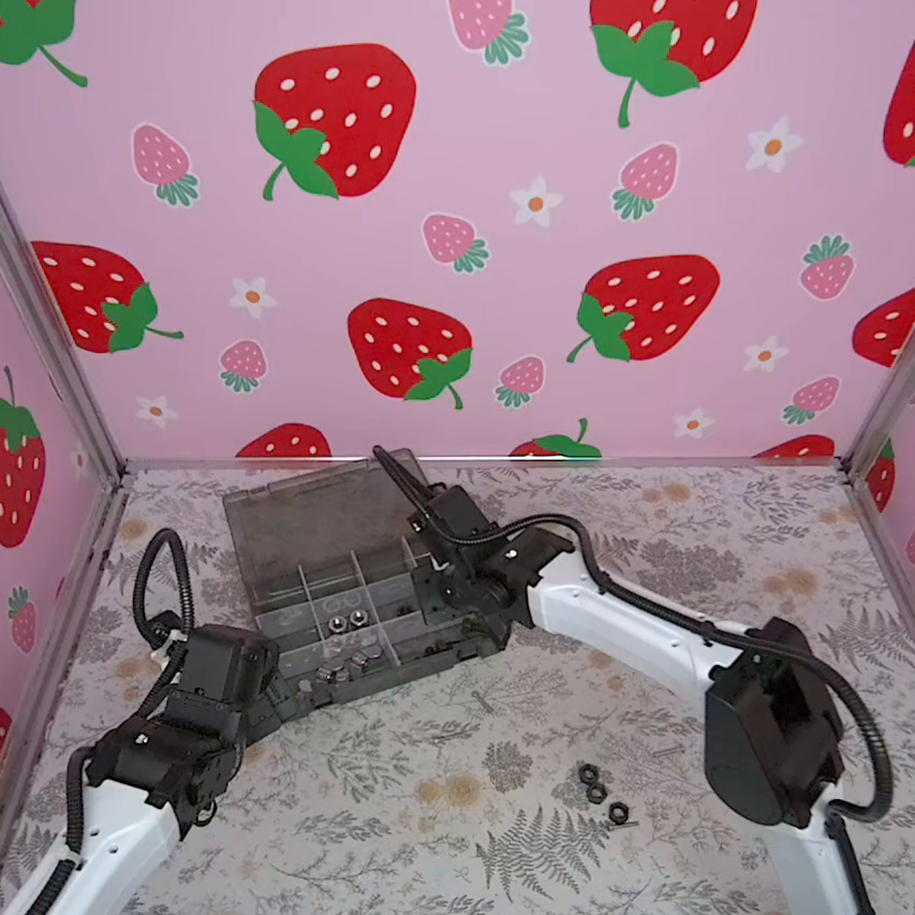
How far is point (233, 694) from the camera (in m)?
0.625
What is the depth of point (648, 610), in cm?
59.7
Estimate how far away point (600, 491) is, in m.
1.210
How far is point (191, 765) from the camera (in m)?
0.549
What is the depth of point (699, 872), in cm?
84.6
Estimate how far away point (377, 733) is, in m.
0.952
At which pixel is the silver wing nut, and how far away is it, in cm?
(335, 675), 98.2 cm
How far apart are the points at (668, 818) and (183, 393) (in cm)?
88.2
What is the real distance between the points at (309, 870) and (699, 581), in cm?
63.4
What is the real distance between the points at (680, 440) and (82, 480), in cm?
93.2
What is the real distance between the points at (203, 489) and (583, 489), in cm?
58.5
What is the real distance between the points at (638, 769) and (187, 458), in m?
0.841
